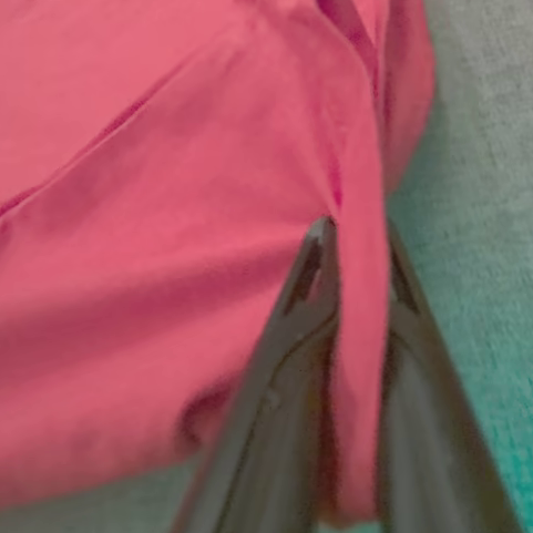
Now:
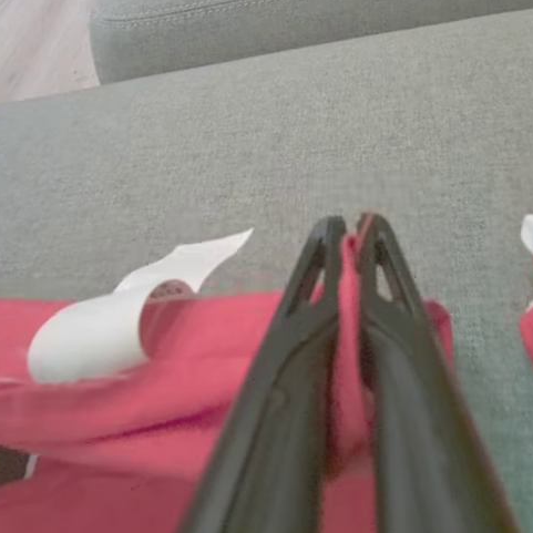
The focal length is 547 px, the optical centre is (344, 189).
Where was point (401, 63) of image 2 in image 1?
out of view
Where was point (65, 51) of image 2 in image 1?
out of view
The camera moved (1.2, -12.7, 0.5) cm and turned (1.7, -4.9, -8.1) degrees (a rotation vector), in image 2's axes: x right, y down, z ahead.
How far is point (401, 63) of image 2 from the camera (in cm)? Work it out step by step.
Match in image 1: out of view, so can't triangulate
Estimated depth ≈ 29.2 cm
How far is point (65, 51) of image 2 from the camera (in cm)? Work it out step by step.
Match in image 1: out of view, so can't triangulate
Estimated depth ≈ 112.3 cm
